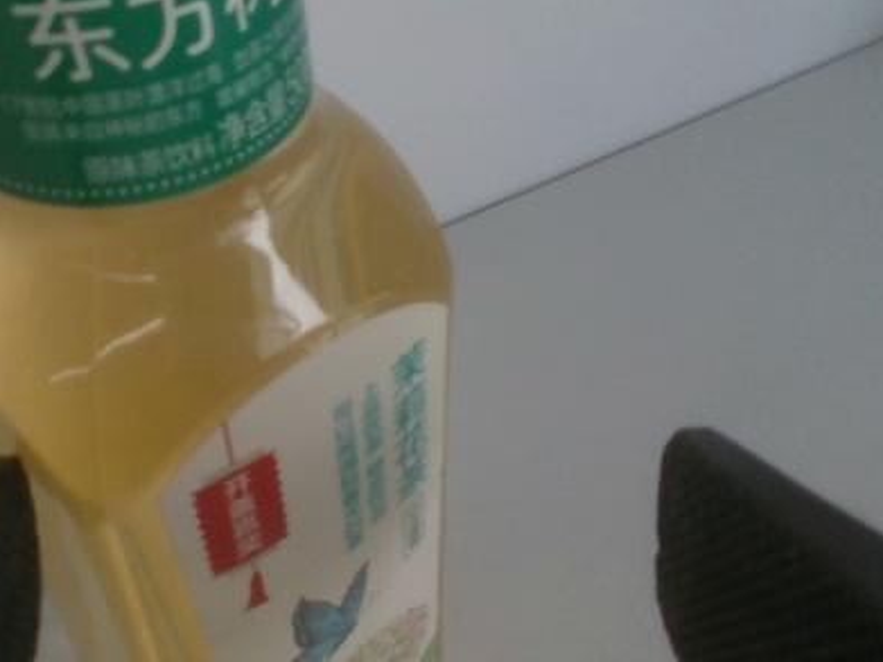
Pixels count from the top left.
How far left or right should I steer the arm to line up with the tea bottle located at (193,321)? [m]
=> left 0.018 m
